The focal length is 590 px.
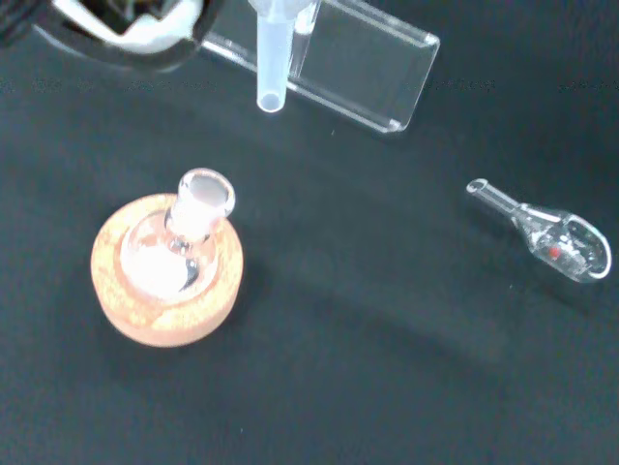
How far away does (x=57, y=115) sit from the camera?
1.213 ft

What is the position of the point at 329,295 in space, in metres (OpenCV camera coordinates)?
(0.010, 0.038, 0.359)

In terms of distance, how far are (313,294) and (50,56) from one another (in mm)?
230

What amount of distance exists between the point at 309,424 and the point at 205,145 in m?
0.185

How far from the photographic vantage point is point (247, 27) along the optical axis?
0.430m

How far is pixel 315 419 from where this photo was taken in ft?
1.071

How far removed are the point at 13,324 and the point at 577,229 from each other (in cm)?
34.9

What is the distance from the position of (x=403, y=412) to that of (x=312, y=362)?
59mm

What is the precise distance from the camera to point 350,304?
1.178 feet

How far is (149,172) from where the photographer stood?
36.6 cm

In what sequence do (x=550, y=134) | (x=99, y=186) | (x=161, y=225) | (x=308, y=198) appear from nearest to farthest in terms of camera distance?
(x=161, y=225)
(x=99, y=186)
(x=308, y=198)
(x=550, y=134)

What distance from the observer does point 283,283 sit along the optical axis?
35.5cm

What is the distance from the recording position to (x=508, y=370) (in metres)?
0.364

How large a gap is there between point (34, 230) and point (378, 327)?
207 millimetres

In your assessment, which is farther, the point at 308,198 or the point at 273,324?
the point at 308,198

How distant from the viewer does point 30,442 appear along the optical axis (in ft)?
0.961

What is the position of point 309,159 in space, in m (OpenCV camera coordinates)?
(-0.002, -0.050, 0.396)

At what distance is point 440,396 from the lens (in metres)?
0.348

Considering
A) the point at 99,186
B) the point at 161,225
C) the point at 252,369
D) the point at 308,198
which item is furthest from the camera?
the point at 308,198

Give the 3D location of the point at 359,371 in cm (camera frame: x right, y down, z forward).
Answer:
(2.7, 8.0, 34.3)

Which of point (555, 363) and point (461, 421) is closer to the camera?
point (461, 421)

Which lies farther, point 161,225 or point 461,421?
point 461,421

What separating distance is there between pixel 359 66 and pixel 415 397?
0.787 ft
